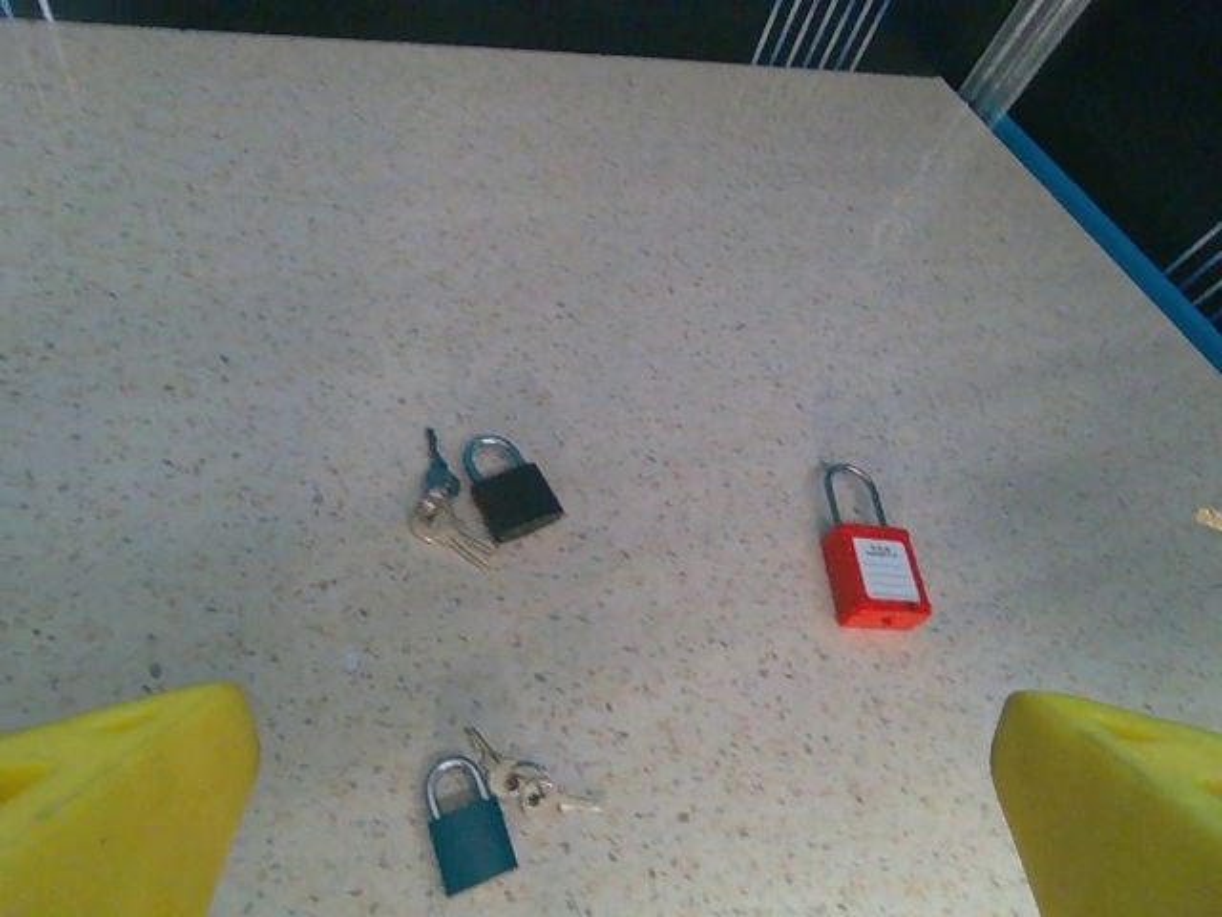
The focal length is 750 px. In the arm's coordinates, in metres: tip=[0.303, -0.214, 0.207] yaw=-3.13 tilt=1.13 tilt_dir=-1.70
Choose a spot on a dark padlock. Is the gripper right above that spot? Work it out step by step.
Dark padlock: at (472, 845)
Where the gripper would land: (451, 895)
Offset right in the picture ≈ 0.004 m
Offset up in the picture ≈ 0.014 m
Picture right, in the arm's axes = (cos(yaw), sin(yaw)) = (cos(-3.13), sin(-3.13)) = (-1.000, -0.012)
Picture up, in the arm's axes = (-sin(yaw), cos(yaw)) = (0.012, -1.000)
Move = offset right × picture right + offset up × picture up = 0.004 × (-1.000, -0.012) + 0.014 × (0.012, -1.000) = (-0.004, -0.014) m
Goal = tip + move = (0.303, -0.214) + (-0.004, -0.014) = (0.299, -0.228) m
Distance to move = √((-0.004)² + (-0.014)²) = 0.015 m
Lined up (within 0.02 m)? 0.015 < 0.02, so yes
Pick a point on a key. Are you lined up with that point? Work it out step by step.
Key: at (434, 524)
Where the gripper would land: (451, 895)
Offset right in the picture ≈ -0.026 m
Offset up in the picture ≈ 0.136 m
Picture right, in the arm's axes = (cos(yaw), sin(yaw)) = (cos(-3.13), sin(-3.13)) = (-1.000, -0.012)
Picture up, in the arm's axes = (-sin(yaw), cos(yaw)) = (0.012, -1.000)
Move = offset right × picture right + offset up × picture up = -0.026 × (-1.000, -0.012) + 0.136 × (0.012, -1.000) = (0.028, -0.136) m
Goal = tip + move = (0.303, -0.214) + (0.028, -0.136) = (0.331, -0.350) m
Distance to move = √(0.028² + (-0.136)²) = 0.139 m
Lined up (within 0.02 m)? 0.139 ≥ 0.02, so no
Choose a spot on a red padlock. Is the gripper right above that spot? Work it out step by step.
Red padlock: at (871, 562)
Where the gripper would land: (451, 895)
Offset right in the picture ≈ 0.171 m
Offset up in the picture ≈ 0.140 m
Picture right, in the arm's axes = (cos(yaw), sin(yaw)) = (cos(-3.13), sin(-3.13)) = (-1.000, -0.012)
Picture up, in the arm's axes = (-sin(yaw), cos(yaw)) = (0.012, -1.000)
Move = offset right × picture right + offset up × picture up = 0.171 × (-1.000, -0.012) + 0.140 × (0.012, -1.000) = (-0.169, -0.142) m
Goal = tip + move = (0.303, -0.214) + (-0.169, -0.142) = (0.134, -0.356) m
Distance to move = √((-0.169)² + (-0.142)²) = 0.221 m
Lined up (within 0.02 m)? 0.221 ≥ 0.02, so no
